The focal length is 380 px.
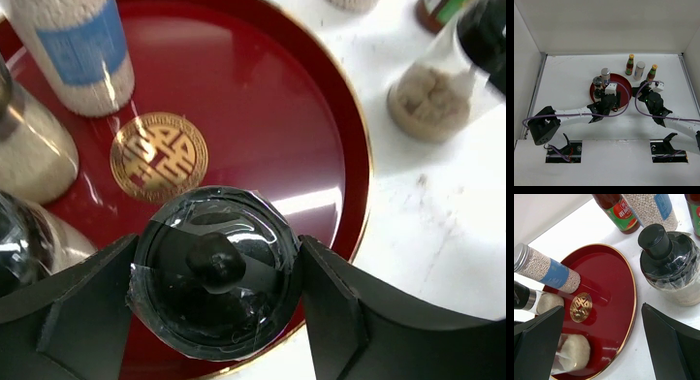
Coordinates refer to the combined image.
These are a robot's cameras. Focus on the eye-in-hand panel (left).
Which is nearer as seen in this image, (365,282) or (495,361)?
(495,361)

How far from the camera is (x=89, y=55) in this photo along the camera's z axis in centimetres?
21.5

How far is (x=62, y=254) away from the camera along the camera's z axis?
0.543 ft

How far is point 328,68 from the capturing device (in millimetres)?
298

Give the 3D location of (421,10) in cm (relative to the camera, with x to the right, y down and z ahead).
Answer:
(15.0, -16.1, 35.0)

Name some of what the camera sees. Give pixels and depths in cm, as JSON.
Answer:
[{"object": "red tray", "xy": [257, 90], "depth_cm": 30.2}, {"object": "dark-lidded jar", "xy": [215, 255], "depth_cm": 11.6}]

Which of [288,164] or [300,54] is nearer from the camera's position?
[288,164]

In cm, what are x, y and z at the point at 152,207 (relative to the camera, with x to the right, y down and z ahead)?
(-7.0, 1.3, 26.1)

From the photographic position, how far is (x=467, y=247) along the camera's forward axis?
0.959 feet

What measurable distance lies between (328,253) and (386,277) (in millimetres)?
175

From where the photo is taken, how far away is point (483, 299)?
0.281m

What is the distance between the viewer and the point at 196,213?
0.136 metres

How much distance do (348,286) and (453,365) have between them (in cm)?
4.2

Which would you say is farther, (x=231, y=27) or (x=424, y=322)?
(x=231, y=27)

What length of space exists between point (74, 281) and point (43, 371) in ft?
0.085

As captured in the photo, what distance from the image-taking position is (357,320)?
7.9cm

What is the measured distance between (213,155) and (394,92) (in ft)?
0.510

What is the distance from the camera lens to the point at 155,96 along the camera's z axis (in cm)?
28.7
